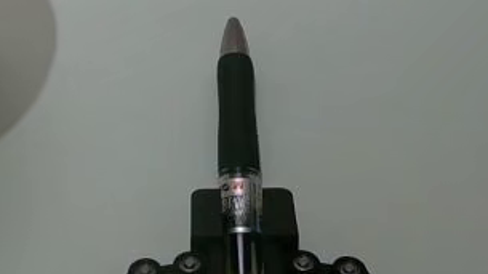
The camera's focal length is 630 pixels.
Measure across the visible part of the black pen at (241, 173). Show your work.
Real size ≈ 1.1 cm
Endpoints: (220, 175), (260, 173)
Size in pixels = √((260 − 220)² + (175 − 173)²) = 40 px
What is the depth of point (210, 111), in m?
0.204
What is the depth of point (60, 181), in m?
0.190
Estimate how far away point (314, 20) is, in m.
0.224
